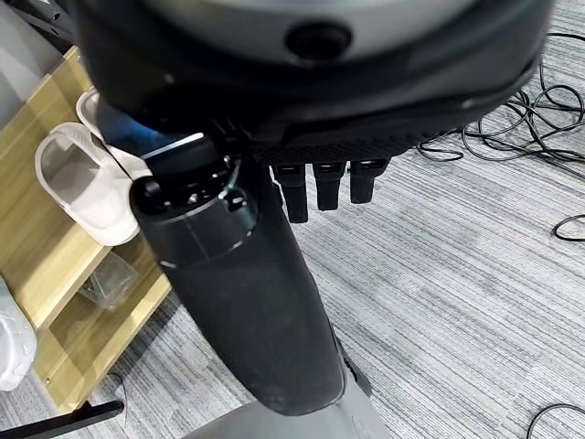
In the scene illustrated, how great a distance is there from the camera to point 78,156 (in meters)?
0.383

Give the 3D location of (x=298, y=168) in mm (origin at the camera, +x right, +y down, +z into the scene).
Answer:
(3, -28, 128)

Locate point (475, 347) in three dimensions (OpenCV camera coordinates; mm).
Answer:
(315, 204, 472)

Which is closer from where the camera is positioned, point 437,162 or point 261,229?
point 261,229

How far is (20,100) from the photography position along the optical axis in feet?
1.359

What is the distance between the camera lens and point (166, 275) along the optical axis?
0.204 ft

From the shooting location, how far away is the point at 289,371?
78 millimetres

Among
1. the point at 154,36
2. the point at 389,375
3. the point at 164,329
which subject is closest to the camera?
the point at 154,36

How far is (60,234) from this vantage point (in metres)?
0.403

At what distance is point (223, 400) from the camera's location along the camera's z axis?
1.744 ft

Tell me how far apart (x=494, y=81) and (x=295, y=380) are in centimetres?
8.3

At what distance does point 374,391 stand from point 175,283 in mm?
535

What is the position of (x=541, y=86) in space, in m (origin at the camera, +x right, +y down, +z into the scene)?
(0.534, -0.303, 0.582)

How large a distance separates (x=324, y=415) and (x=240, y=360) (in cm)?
7.2

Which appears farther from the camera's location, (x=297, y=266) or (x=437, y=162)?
(x=437, y=162)

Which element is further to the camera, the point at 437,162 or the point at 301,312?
the point at 437,162

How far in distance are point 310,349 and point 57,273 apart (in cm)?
44.9

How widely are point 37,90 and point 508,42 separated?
59.1 centimetres

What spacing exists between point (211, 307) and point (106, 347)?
60.4cm

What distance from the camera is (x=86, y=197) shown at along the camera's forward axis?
1.204ft

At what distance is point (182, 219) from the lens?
5.1cm

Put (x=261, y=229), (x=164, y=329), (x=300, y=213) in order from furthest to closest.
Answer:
1. (x=164, y=329)
2. (x=300, y=213)
3. (x=261, y=229)

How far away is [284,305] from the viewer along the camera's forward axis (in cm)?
6.8
